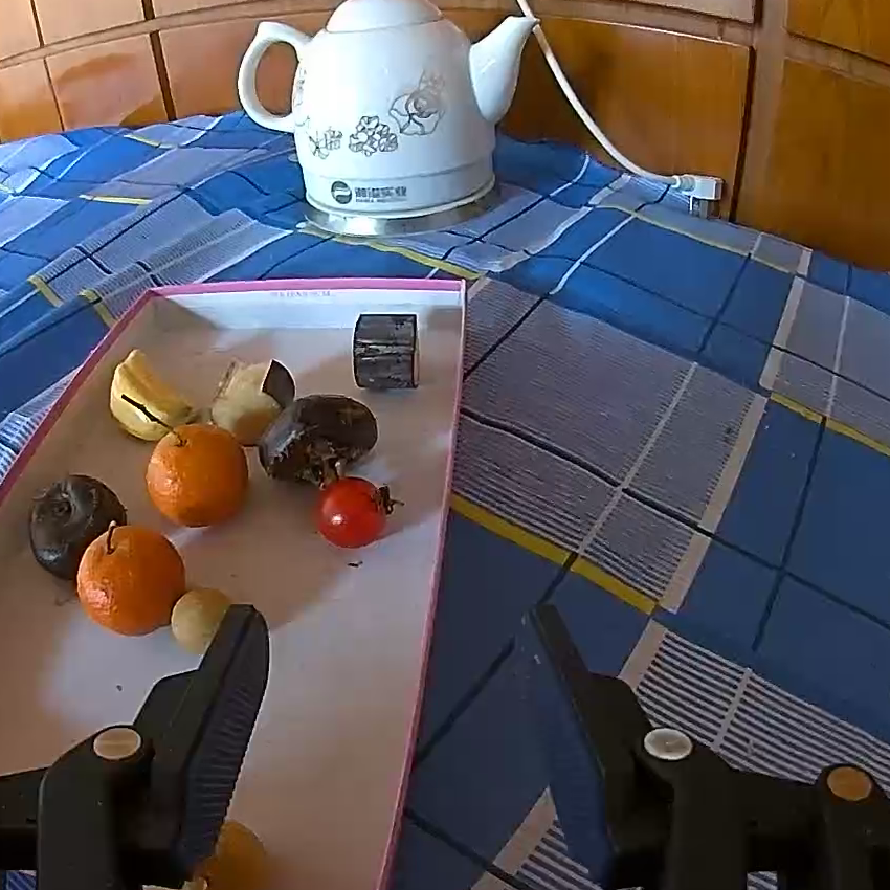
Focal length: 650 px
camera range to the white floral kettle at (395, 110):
0.382 metres.
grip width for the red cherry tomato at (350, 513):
0.025 metres.
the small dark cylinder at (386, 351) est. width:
0.030 metres.
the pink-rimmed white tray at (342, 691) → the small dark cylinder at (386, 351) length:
0.149 metres.
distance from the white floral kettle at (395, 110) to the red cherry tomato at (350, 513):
0.289 metres.
